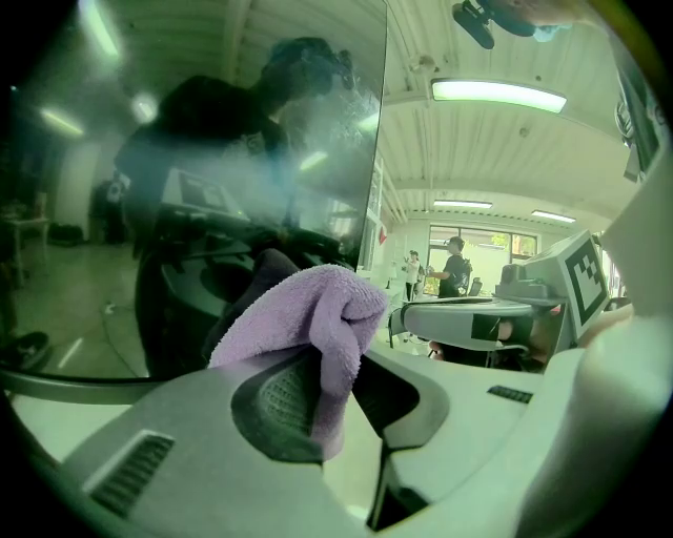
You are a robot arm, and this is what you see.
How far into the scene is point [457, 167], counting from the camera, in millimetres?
Around 2216 mm.

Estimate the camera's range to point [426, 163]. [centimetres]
238.7 cm or so.

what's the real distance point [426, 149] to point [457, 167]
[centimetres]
They're about 79.1 cm apart.

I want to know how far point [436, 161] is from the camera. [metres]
2.251 m or so.

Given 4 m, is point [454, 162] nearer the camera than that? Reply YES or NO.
YES.

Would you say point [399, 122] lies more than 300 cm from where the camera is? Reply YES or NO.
NO.

